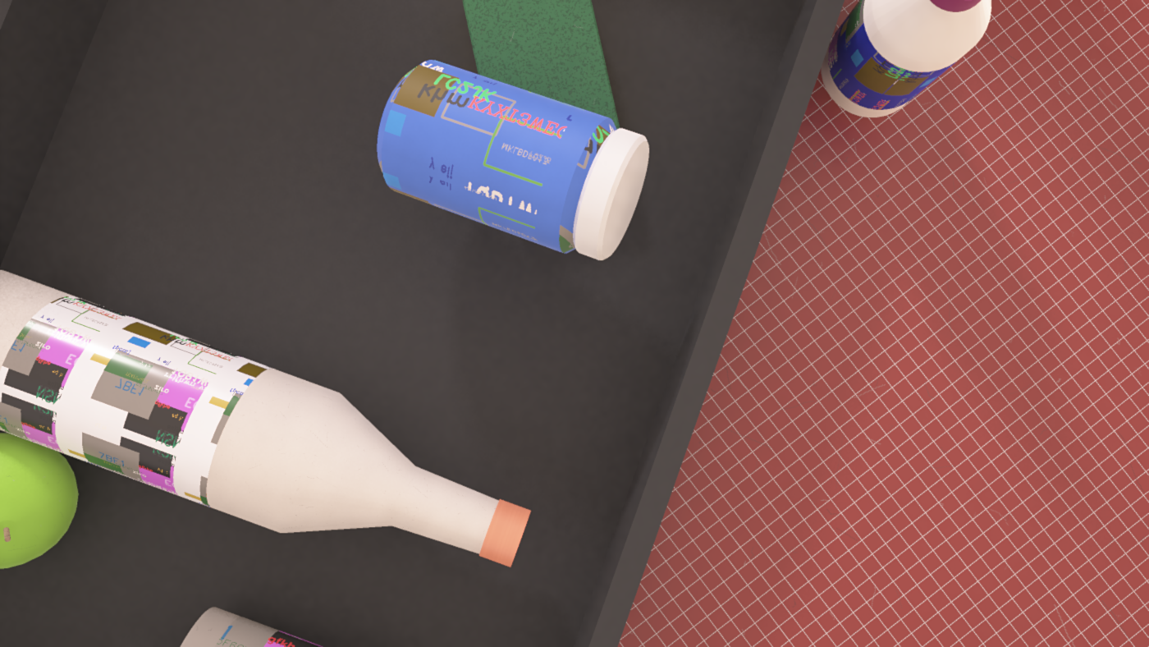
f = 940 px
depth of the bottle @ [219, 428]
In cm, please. 44.7 cm
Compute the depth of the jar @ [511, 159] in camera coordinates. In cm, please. 42.6 cm
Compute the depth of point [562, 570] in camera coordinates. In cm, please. 51.7 cm
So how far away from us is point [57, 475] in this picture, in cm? 48.1 cm
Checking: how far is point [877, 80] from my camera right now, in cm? 48.4 cm
